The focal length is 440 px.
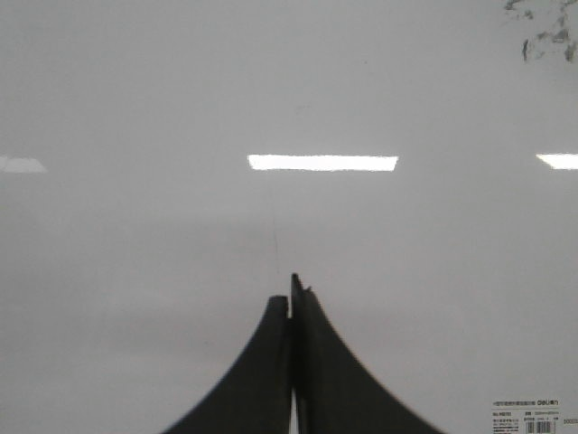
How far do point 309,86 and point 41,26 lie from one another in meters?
0.195

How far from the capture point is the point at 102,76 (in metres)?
0.317

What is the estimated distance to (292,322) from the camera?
9.8 cm

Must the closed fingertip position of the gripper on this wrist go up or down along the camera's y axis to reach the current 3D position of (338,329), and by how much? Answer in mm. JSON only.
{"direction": "down", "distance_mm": 54}

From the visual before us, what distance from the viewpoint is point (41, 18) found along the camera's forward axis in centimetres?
31.7

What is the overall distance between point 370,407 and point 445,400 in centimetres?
28.6

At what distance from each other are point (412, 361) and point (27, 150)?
0.311 meters

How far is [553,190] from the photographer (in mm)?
310

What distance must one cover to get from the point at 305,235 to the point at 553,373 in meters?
0.197

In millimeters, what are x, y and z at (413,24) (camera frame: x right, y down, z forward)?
(89, -126, 312)

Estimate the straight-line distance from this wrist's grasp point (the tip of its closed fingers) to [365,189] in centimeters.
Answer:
20.6

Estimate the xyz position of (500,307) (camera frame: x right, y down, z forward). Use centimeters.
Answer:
(14.9, 7.0, 31.0)

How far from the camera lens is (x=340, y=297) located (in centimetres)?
31.3

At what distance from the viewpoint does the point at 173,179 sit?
1.039 feet

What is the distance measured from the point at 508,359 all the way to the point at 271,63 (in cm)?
26.3

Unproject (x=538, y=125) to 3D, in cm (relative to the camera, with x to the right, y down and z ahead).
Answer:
(17.5, -5.6, 31.1)

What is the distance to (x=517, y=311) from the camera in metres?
0.310

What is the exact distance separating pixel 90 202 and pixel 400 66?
0.786 feet

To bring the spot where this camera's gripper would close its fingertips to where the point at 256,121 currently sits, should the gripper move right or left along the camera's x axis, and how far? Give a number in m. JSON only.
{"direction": "left", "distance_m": 0.024}

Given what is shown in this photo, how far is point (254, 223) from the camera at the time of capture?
31.4 centimetres

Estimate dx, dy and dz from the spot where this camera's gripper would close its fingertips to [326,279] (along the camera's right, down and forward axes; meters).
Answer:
(0.025, 0.020, 0.196)

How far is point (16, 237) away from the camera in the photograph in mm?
323
